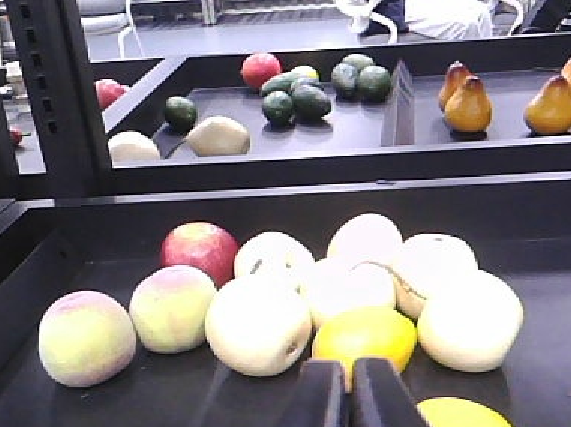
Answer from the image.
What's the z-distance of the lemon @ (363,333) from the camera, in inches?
Roughly 22.1 inches

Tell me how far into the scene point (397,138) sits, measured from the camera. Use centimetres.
Roughly 105.9 centimetres

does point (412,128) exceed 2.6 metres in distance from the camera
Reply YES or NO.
NO

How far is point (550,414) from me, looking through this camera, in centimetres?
Roughly 53.0 centimetres

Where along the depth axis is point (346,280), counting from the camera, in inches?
Roughly 24.6 inches

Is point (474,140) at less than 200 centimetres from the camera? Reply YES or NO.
YES

